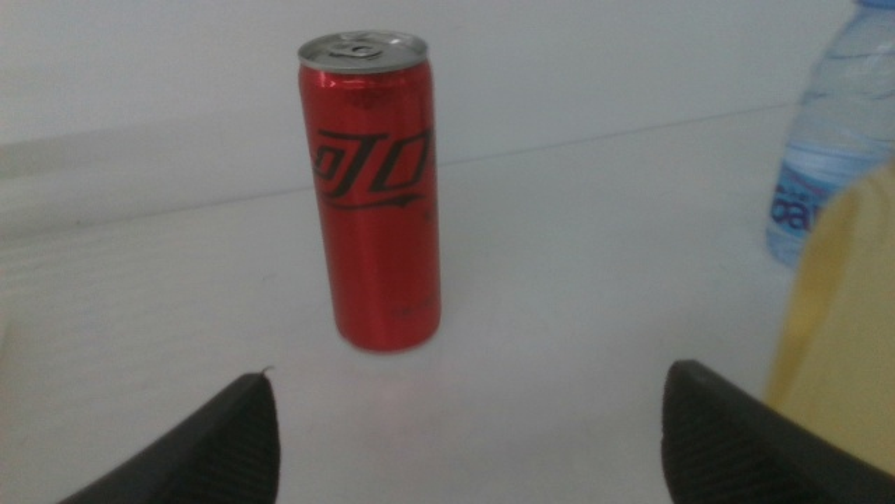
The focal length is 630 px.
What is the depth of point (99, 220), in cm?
46.5
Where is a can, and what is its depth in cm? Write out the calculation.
Position in the image: (372, 189)
Endpoints: (317, 198), (435, 183)
Size in pixels = sqrt((435 - 317)**2 + (198 - 183)**2) = 119 px
Physical size ~ 5.2 cm
Distance = focal length * physical size / size in pixels = 630 * 5.2 / 119 = 27.5 cm
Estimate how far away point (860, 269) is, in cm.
18.2
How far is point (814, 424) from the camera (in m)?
0.194
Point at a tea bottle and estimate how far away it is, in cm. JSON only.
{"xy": [839, 336], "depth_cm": 18.8}
